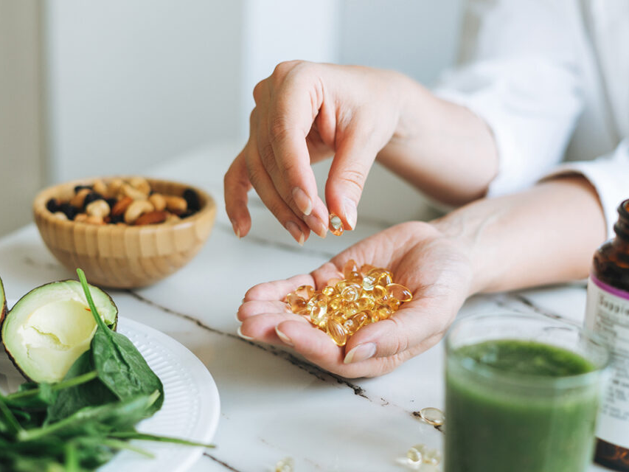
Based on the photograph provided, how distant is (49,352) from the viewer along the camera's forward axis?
24.9 inches

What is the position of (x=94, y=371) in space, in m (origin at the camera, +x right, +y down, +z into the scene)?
(-0.18, 0.11, 0.57)

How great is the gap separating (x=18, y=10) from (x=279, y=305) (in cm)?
221

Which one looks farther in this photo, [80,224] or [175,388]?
[80,224]

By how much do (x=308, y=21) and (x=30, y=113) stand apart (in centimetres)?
110

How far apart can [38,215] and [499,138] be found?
0.75 m

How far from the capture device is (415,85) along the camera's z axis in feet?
3.28

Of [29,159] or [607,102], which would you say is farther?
[29,159]

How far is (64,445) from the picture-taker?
486 mm

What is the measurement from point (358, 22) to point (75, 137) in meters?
1.14

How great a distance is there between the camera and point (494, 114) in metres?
1.23

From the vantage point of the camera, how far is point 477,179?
116cm

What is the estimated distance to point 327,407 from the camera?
69cm

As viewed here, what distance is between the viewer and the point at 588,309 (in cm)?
59

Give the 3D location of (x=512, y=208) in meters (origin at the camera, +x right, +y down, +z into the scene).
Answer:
(0.29, -0.04, 1.01)

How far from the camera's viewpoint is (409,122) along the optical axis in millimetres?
1002

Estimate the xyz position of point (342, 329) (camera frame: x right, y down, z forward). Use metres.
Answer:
(0.03, 0.09, 0.69)

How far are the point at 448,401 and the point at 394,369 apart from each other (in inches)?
9.8

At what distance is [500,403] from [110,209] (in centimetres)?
66

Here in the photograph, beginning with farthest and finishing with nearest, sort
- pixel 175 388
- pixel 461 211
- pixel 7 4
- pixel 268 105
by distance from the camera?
pixel 7 4, pixel 461 211, pixel 268 105, pixel 175 388

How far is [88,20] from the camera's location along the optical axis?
242cm

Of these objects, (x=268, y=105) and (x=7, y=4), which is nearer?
(x=268, y=105)

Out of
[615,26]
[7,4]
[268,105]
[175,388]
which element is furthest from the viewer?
[7,4]
